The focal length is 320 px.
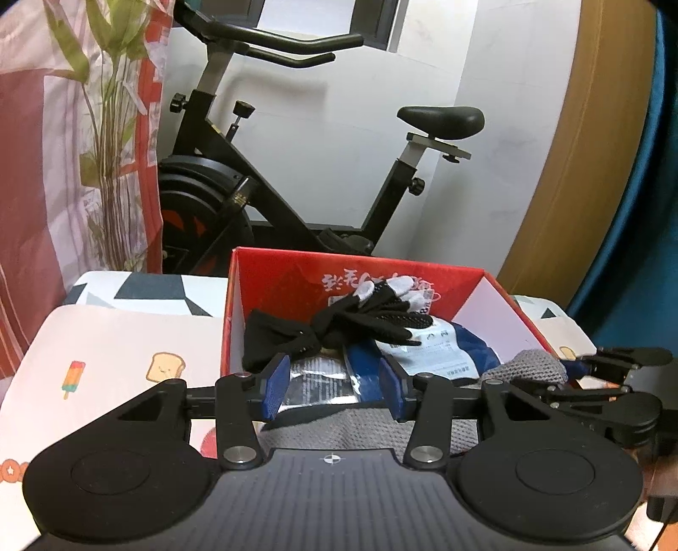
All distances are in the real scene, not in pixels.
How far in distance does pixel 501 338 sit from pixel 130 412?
35.8 centimetres

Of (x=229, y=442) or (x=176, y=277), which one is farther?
(x=176, y=277)

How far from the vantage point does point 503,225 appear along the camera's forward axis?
76.1cm

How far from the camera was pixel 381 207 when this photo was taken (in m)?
0.889

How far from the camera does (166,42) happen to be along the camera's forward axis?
44.3 cm

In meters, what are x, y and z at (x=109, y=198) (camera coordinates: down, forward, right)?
(-0.153, 0.438, -0.390)

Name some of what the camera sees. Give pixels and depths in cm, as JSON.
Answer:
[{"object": "red box", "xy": [297, 275], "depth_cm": 32.0}, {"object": "exercise bike", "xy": [270, 204], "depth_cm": 84.1}, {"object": "white cartoon-print cloth", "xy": [127, 338], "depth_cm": 32.2}]

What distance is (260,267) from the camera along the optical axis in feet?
1.002

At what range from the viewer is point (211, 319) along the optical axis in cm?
38.5

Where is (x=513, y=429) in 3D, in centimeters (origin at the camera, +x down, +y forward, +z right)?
(3.5, 6.2, 4.4)

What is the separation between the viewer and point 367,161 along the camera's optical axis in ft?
3.518

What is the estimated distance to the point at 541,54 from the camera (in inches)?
20.79

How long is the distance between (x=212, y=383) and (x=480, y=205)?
0.870 metres

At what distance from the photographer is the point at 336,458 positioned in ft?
0.194

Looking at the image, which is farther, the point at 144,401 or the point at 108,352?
the point at 108,352

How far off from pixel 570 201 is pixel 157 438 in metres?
0.830

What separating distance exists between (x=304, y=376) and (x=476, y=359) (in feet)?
0.590
